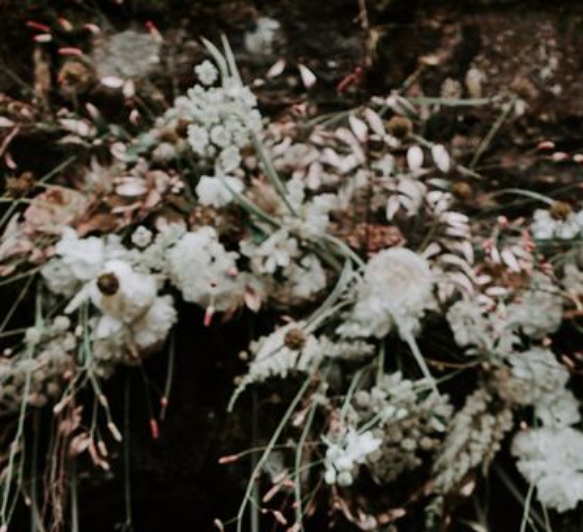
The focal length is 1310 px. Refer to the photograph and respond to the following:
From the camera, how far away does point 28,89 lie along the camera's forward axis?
104 inches

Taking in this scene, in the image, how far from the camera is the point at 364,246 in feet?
8.18

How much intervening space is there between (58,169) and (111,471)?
23.2 inches

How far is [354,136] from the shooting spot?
8.44 feet

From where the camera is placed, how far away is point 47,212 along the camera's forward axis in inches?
97.8

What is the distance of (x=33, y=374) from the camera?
233 centimetres

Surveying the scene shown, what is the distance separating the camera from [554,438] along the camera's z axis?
2.36 m

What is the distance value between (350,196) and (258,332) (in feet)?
1.03

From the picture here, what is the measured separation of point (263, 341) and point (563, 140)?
858 mm

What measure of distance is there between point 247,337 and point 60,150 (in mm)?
551

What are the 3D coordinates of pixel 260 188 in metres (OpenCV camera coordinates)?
(-0.06, -0.14, 2.48)

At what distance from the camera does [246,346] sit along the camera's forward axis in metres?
2.55

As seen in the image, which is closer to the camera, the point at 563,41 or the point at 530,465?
the point at 530,465

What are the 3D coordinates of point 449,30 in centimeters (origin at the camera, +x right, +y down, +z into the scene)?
(34, -50, 290)

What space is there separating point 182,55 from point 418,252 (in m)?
0.71

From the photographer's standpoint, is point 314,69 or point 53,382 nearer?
point 53,382

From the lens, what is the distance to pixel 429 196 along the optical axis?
250 cm

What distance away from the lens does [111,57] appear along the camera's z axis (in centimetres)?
281

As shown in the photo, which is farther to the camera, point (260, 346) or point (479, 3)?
point (479, 3)

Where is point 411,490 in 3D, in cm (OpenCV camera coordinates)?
(22, 41, 240)

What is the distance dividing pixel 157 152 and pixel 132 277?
0.31 m
